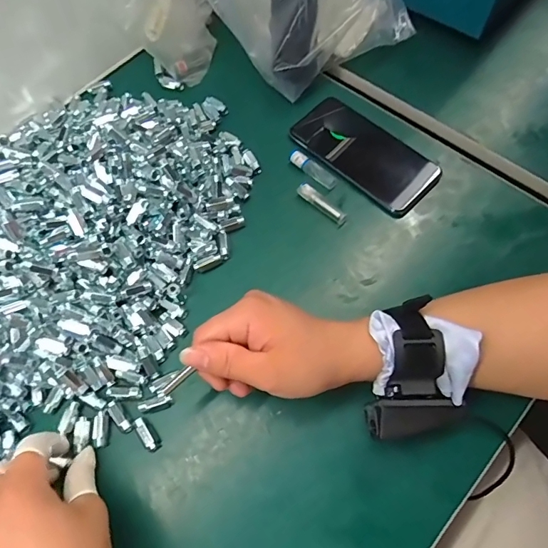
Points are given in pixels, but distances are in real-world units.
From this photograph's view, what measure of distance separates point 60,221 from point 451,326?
336 mm

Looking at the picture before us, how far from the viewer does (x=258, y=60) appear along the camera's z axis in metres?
0.49

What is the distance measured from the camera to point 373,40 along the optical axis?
0.48m

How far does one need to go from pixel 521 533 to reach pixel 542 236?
0.29m

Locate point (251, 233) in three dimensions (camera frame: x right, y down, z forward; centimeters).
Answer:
(-2.3, -4.1, 42.3)

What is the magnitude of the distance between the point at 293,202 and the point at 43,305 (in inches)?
9.93

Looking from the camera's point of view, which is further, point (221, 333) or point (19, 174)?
point (19, 174)

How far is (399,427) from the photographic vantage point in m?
0.31

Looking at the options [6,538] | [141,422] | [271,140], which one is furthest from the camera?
[271,140]

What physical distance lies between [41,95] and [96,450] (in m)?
0.40

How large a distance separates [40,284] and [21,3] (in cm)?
31.2

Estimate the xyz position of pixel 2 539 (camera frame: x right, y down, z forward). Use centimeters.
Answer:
(-15.9, 15.5, 24.6)

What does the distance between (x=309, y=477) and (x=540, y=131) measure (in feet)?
1.40

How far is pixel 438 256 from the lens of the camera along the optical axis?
0.40 m

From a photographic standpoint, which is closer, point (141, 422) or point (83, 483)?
point (83, 483)

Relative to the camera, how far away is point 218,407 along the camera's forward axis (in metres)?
0.35

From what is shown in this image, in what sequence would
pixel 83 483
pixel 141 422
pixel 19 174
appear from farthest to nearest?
pixel 19 174 > pixel 141 422 > pixel 83 483

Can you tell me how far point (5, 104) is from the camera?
1.541ft

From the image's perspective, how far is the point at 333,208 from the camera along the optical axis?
42.0 cm

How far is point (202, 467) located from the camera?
1.111 ft

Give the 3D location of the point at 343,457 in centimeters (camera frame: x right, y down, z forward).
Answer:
(5.4, 14.3, 33.0)

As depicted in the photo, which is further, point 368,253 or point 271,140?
point 271,140

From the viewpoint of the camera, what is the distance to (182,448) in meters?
0.34
